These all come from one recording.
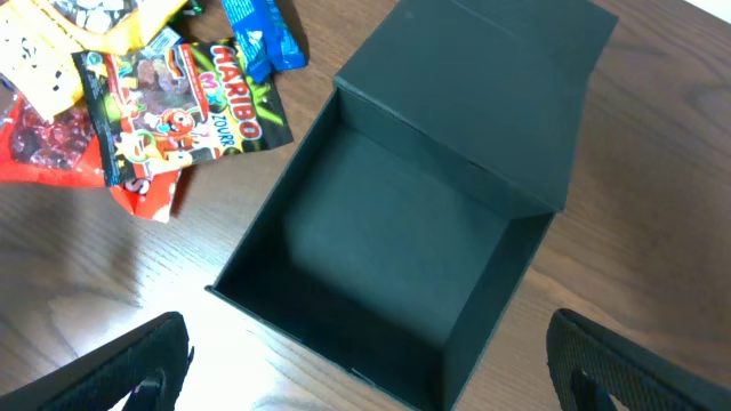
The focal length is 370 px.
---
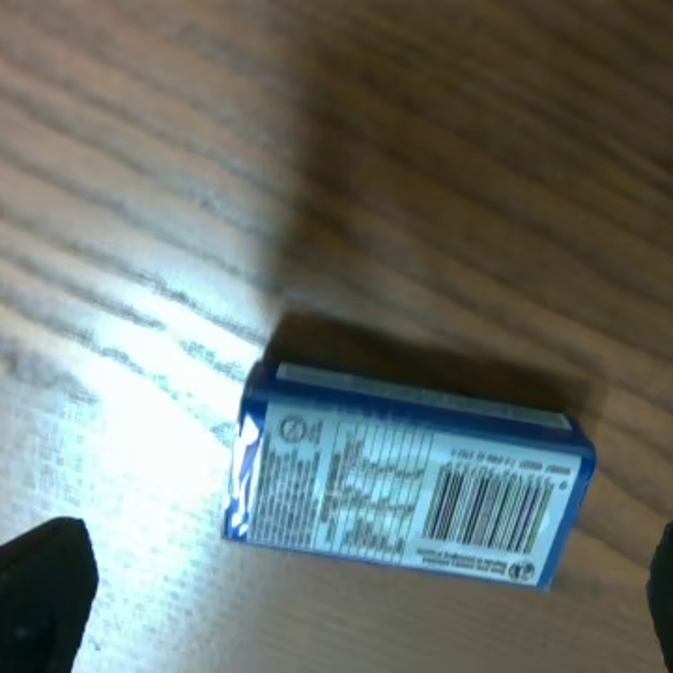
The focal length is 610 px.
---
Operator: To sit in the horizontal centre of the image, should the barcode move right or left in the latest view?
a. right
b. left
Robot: b.
